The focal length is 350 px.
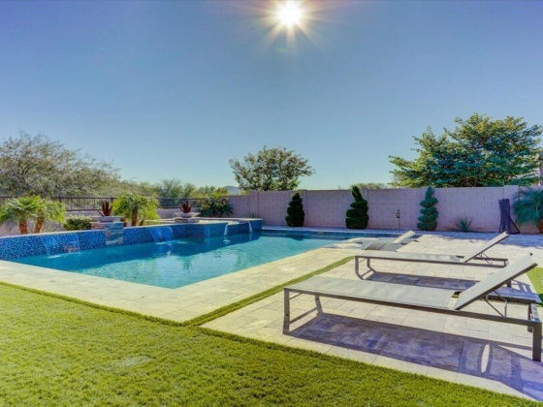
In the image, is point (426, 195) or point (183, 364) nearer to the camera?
point (183, 364)

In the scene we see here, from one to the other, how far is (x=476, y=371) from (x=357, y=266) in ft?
12.6

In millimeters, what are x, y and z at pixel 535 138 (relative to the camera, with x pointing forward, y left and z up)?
(19299, -13575, 3386)

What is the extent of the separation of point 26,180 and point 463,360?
20889 mm

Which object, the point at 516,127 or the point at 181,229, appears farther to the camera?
the point at 516,127

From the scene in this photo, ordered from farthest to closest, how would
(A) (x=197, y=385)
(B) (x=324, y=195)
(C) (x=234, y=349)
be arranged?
1. (B) (x=324, y=195)
2. (C) (x=234, y=349)
3. (A) (x=197, y=385)

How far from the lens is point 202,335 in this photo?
3431mm

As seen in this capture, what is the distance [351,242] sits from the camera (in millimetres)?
11268

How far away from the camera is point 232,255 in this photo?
33.9ft

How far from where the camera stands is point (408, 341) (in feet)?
11.5

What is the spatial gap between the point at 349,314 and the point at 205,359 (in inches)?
79.2

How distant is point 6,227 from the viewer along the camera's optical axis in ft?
35.1

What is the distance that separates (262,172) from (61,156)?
14970mm

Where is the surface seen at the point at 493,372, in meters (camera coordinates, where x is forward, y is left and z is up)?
(2.88, -1.72, -1.33)

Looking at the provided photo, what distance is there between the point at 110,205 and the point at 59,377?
1052 centimetres

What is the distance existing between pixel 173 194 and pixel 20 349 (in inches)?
821

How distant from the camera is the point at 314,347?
10.7ft

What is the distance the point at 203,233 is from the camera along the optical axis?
1450 centimetres

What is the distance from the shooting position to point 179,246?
39.6 ft

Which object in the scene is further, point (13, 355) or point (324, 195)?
point (324, 195)

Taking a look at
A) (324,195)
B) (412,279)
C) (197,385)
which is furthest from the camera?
(324,195)

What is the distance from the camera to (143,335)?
338 cm

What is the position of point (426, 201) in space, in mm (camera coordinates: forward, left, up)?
(16439, -6929, 104)
